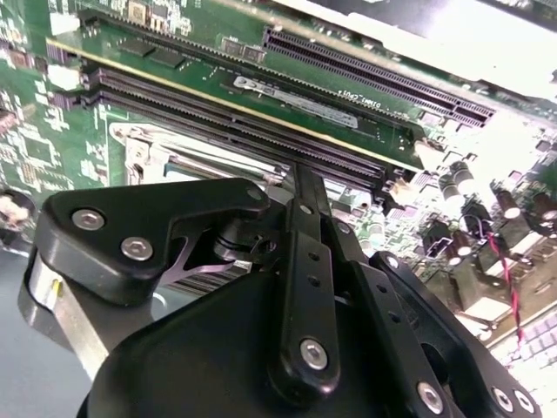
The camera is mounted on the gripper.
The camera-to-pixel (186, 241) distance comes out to 4 in.
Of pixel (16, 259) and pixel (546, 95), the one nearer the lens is pixel (546, 95).
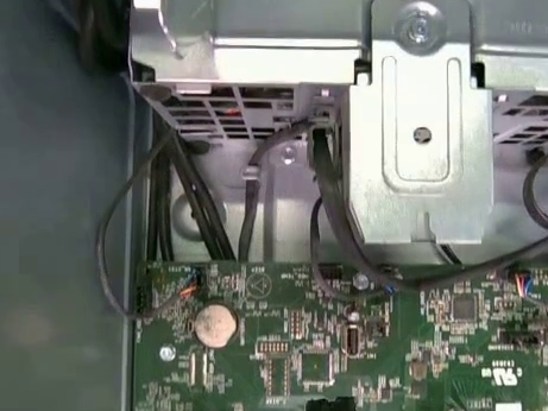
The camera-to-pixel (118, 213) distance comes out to 9 in.
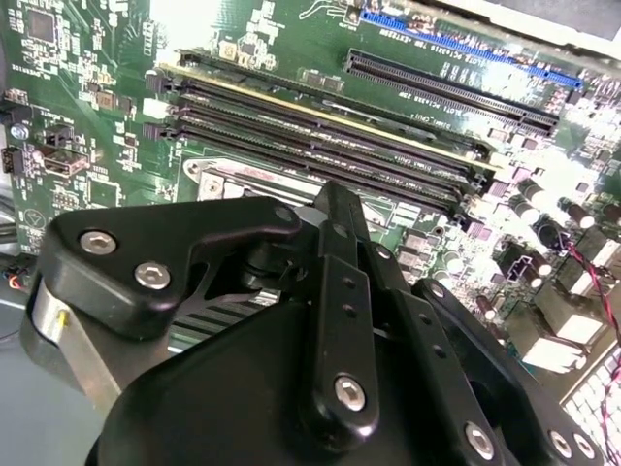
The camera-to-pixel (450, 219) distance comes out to 7 in.
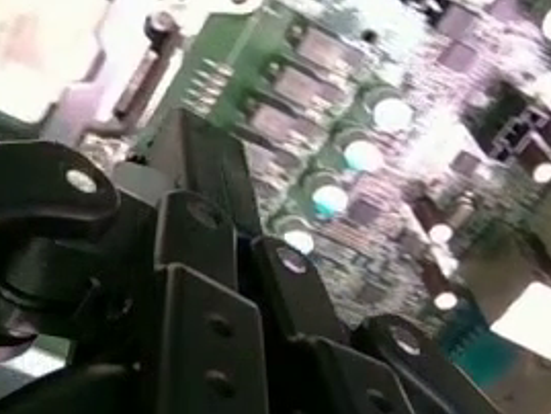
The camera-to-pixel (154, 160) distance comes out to 6 in.
